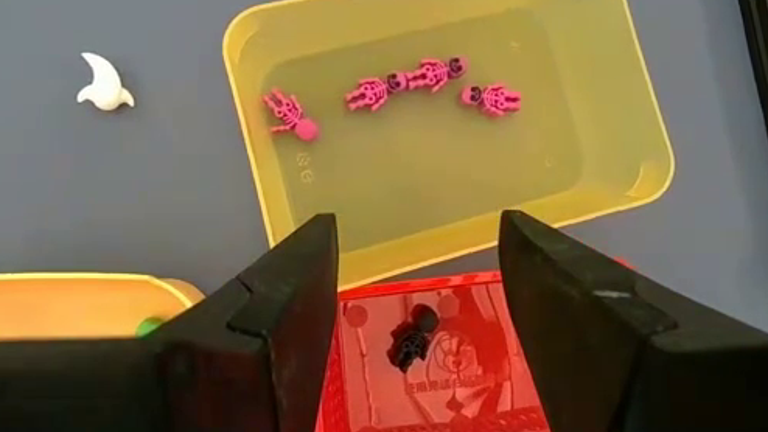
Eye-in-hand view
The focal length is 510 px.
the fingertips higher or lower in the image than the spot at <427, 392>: higher
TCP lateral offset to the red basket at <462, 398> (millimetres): right 40
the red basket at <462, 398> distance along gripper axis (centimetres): 11.5
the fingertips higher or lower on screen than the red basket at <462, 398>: higher
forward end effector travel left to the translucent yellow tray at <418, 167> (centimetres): 16.7
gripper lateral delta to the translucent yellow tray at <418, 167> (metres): right 0.017
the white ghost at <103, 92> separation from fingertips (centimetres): 22.0
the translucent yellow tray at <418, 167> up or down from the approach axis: down
